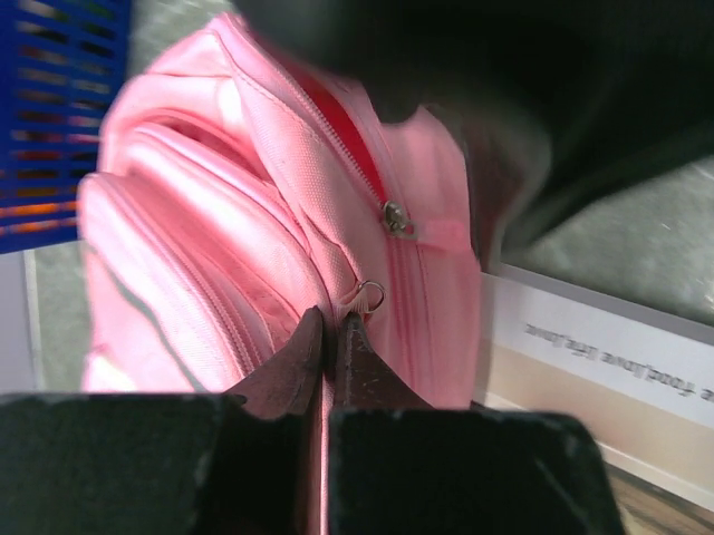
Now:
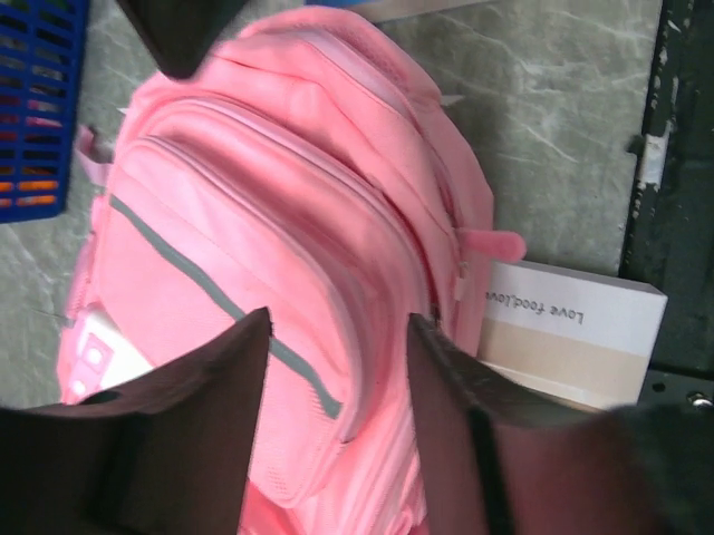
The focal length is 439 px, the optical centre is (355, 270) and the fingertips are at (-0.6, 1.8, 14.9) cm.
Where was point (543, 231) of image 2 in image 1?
[670, 270]
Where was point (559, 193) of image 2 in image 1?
[696, 223]
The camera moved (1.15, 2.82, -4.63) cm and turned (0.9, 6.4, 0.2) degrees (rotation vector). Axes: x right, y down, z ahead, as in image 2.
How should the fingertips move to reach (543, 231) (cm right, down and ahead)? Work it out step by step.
Same point in image 1: (670, 270)
Lens distortion: small
Corrected for the turn = (670, 270) rotated by (-0.9, -6.4, -0.2) degrees = (601, 276)
Parallax in x = 601 - 543 = 58 px
Pixels from centre = 601 - 355 = 246 px
Depth = (focal length * move right - pixels from centre * move ahead) / parallax = (439 * 1.15 - 246 * (-4.63)) / 58 = (504.85 - (-1138.98)) / 58 = 1643.83 / 58 = 28.3 cm
Right of the camera ~ 12.3 cm
Down from the camera ~ -2.5 cm
From the fingertips = (right, down, depth) - fingertips = (12.3, -2.5, 28.3) - (-0.6, 1.8, 14.9) = (12.9, -4.3, 13.4) cm
Would the fingertips close on that exact spot? no
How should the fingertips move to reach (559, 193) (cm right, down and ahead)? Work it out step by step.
Same point in image 1: (696, 223)
Lens distortion: small
Corrected for the turn = (696, 223) rotated by (-0.9, -6.4, -0.2) degrees = (623, 232)
Parallax in x = 623 - 559 = 64 px
Pixels from centre = 623 - 355 = 268 px
Depth = (focal length * move right - pixels from centre * move ahead) / parallax = (439 * 1.15 - 268 * (-4.63)) / 64 = (504.85 - (-1240.84)) / 64 = 1745.69 / 64 = 27.3 cm
Right of the camera ~ 12.8 cm
Down from the camera ~ -4.8 cm
From the fingertips = (right, down, depth) - fingertips = (12.8, -4.8, 27.3) - (-0.6, 1.8, 14.9) = (13.4, -6.6, 12.4) cm
Would the fingertips close on that exact spot? no
